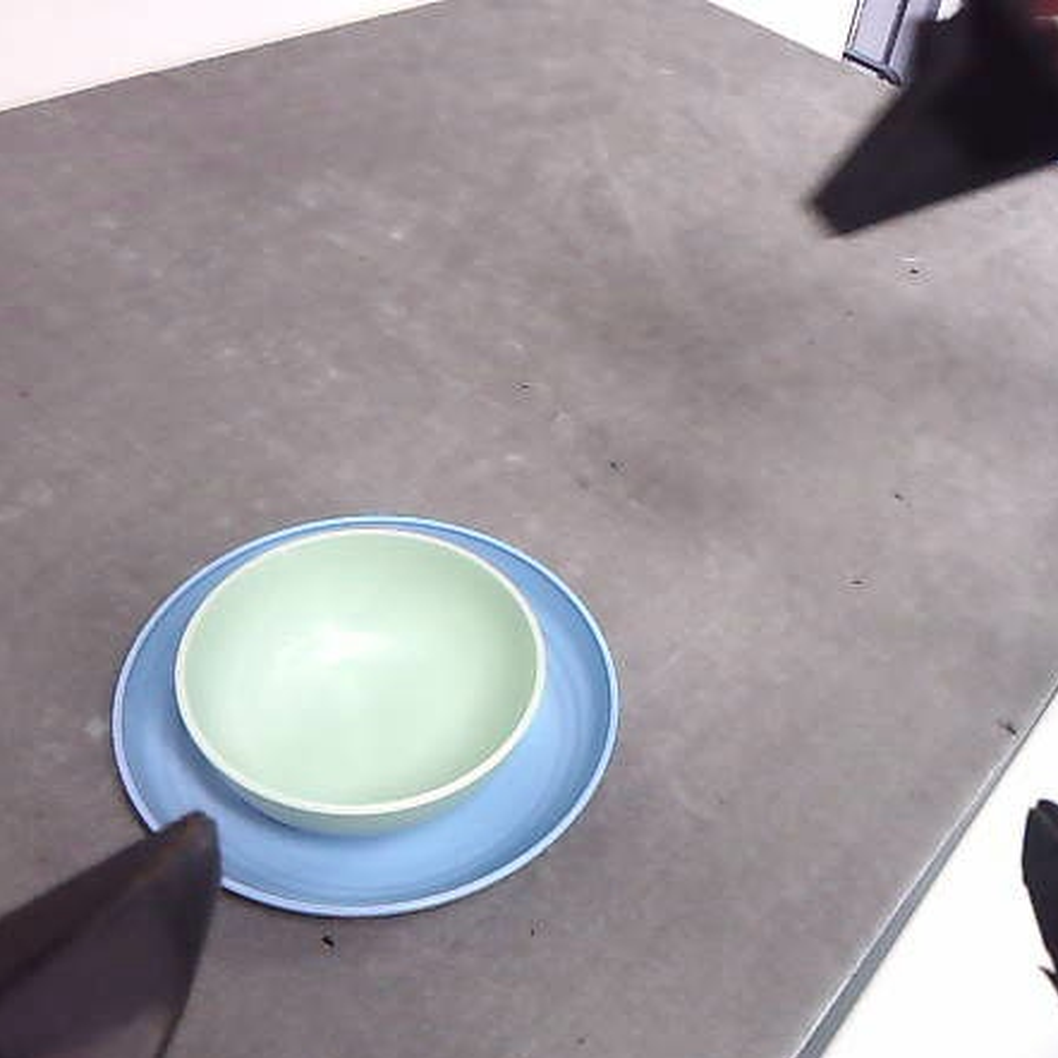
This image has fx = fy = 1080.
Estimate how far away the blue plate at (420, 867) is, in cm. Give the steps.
Real size ≈ 20.6 cm
Opposite edges: (113, 716), (616, 716)
Apparent size = 616 - 113 = 503 px
Depth = focal length * real size / apparent size = 1080 * 20.6 / 503 = 44.2 cm
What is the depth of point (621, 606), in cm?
53.4
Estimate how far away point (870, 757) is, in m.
0.495
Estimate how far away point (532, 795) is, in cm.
44.8
